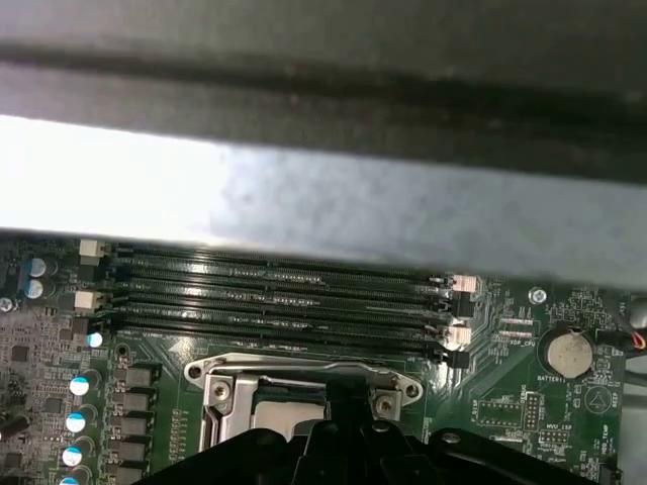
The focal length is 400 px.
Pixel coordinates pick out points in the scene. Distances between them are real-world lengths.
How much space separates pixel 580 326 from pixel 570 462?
2.38 inches

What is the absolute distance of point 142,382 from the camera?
164mm

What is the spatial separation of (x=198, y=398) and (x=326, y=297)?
0.228ft

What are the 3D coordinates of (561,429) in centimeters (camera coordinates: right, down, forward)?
(10.7, 8.1, 17.6)

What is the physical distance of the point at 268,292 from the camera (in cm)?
17.1

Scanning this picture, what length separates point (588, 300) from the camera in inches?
6.99

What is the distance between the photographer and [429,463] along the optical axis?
93 mm

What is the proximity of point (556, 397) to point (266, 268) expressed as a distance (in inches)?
5.53

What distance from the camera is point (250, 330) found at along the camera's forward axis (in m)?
0.171

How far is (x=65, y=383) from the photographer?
0.169 meters

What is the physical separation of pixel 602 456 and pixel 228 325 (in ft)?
0.574

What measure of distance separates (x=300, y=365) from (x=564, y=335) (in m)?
0.114

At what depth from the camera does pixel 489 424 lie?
175mm

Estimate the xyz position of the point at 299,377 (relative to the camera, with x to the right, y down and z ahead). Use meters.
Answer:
(-0.009, 0.055, 0.170)

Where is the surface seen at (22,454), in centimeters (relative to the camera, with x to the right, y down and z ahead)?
(-12.6, 8.8, 16.8)

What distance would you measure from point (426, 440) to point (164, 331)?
122 mm

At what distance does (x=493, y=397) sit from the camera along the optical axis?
17.5 centimetres

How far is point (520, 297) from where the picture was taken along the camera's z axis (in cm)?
17.6
